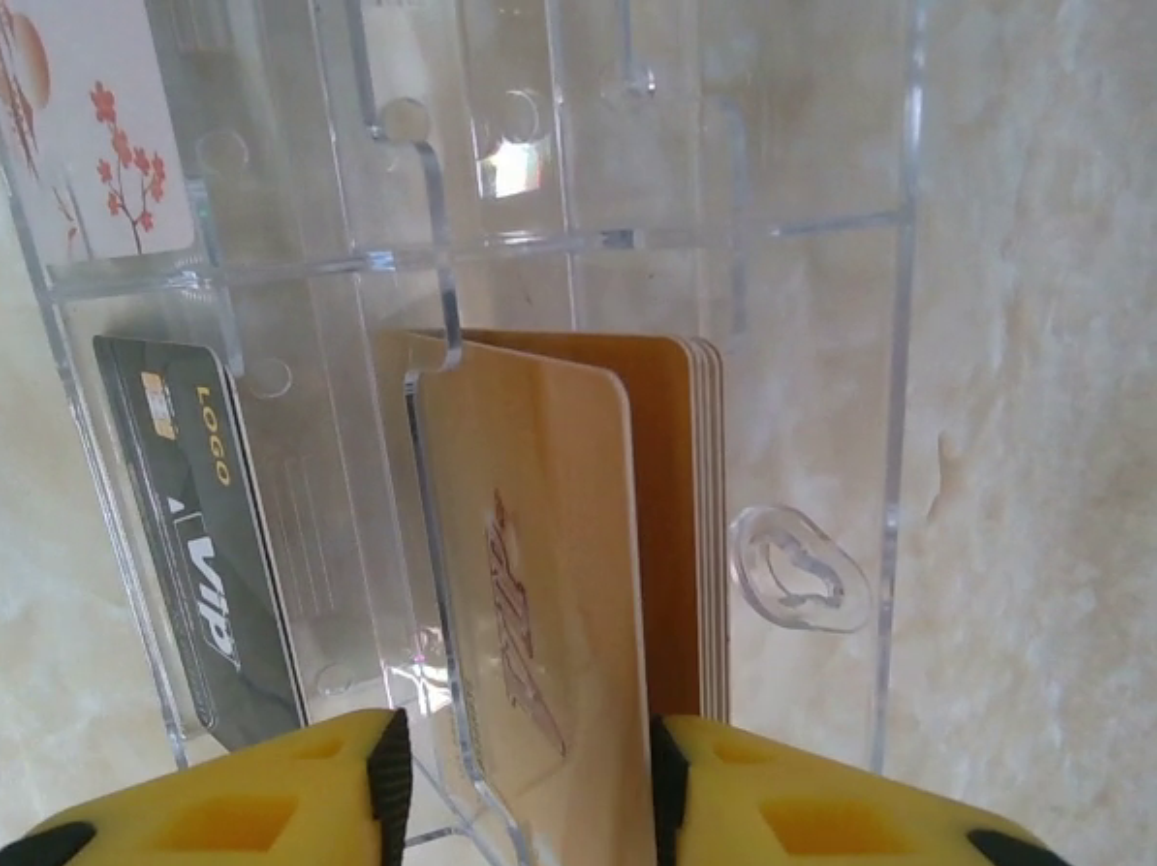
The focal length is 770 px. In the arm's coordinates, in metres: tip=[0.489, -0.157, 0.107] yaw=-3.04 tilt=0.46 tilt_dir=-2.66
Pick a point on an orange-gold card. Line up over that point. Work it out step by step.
Orange-gold card: pixel (557, 640)
Where the gripper would land: (496, 702)
Error right in the picture ≈ 0.003 m
Error up in the picture ≈ 0.014 m
Picture right, in the arm's axes = (cos(yaw), sin(yaw)) = (cos(-3.04), sin(-3.04)) = (-0.995, -0.101)
Picture up, in the arm's axes = (-sin(yaw), cos(yaw)) = (0.101, -0.995)
Move = error right × picture right + error up × picture up = 0.003 × (-0.995, -0.101) + 0.014 × (0.101, -0.995) = (-0.002, -0.014) m
Target = tip + move = (0.489, -0.157) + (-0.002, -0.014) = (0.487, -0.171) m
Length of the move = √((-0.002)² + (-0.014)²) = 0.014 m
Already lined up (within 0.02 m)? 0.014 < 0.02, so yes
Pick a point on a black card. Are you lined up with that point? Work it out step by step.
Black card: pixel (208, 562)
Where the gripper would land: (496, 702)
Error right in the picture ≈ -0.034 m
Error up in the picture ≈ 0.005 m
Picture right, in the arm's axes = (cos(yaw), sin(yaw)) = (cos(-3.04), sin(-3.04)) = (-0.995, -0.101)
Picture up, in the arm's axes = (-sin(yaw), cos(yaw)) = (0.101, -0.995)
Move = error right × picture right + error up × picture up = -0.034 × (-0.995, -0.101) + 0.005 × (0.101, -0.995) = (0.034, -0.002) m
Target = tip + move = (0.489, -0.157) + (0.034, -0.002) = (0.523, -0.159) m
Length of the move = √(0.034² + (-0.002)²) = 0.034 m
Lined up (within 0.02 m)? 0.034 ≥ 0.02, so no
